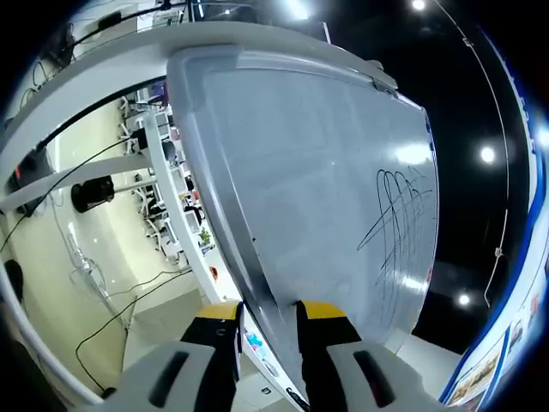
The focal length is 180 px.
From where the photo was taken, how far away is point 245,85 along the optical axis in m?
0.082

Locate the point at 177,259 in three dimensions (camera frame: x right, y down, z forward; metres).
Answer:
(-1.738, 0.795, 2.822)

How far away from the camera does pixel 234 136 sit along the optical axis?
3.31 inches

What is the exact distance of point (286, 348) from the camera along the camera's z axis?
0.364ft

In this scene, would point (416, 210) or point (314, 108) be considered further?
point (416, 210)

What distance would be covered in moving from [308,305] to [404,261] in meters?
0.222

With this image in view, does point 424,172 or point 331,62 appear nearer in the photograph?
point 331,62

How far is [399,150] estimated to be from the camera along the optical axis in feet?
0.597

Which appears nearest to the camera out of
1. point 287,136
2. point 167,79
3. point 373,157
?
point 167,79

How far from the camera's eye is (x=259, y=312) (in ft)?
0.327

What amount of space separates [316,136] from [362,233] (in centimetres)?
9.0

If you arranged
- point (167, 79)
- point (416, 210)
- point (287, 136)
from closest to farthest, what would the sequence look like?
1. point (167, 79)
2. point (287, 136)
3. point (416, 210)

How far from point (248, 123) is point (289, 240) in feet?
0.225

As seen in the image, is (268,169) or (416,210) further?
(416,210)

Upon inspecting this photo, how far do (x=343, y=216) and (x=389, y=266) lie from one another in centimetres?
13.5

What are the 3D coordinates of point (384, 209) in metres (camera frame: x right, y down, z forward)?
(0.117, -0.005, 0.169)

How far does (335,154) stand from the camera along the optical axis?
0.116 m

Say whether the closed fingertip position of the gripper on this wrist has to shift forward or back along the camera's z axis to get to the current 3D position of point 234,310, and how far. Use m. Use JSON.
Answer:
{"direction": "back", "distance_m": 0.038}

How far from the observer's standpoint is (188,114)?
7.0 cm

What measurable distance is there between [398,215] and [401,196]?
0.081ft

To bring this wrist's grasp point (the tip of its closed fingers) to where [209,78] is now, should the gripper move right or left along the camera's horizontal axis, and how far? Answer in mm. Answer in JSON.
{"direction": "left", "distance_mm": 32}

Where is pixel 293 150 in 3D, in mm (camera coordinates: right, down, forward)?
(11, -37, 100)

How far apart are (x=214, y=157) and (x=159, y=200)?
264.7 centimetres

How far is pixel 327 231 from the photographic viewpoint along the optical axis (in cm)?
11.7

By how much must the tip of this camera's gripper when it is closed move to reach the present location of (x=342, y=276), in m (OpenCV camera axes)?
(0.057, 0.000, 0.009)

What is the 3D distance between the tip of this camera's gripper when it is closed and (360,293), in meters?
0.100

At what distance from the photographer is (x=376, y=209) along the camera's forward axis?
157 mm
